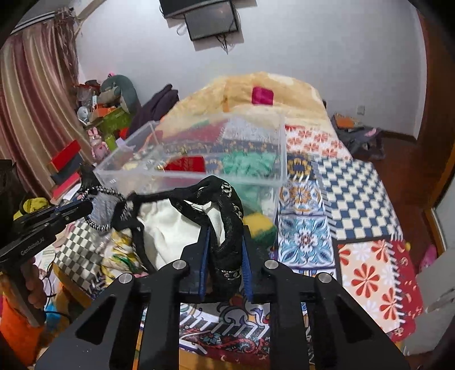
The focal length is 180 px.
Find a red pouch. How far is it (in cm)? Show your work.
Position in the image: (186, 164)
Edge pixels: (169, 162), (204, 164)
Apparent span = √((204 − 169)² + (164 − 162)²) = 35 px
Actual span ≈ 5.8 cm
Distance from the camera = focal length × actual span ÷ apparent span = 180 × 5.8 ÷ 35 = 29.8 cm
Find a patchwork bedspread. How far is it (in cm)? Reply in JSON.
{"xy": [355, 182], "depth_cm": 21.8}
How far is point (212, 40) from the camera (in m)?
1.05
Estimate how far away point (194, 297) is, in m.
0.06
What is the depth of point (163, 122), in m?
0.31
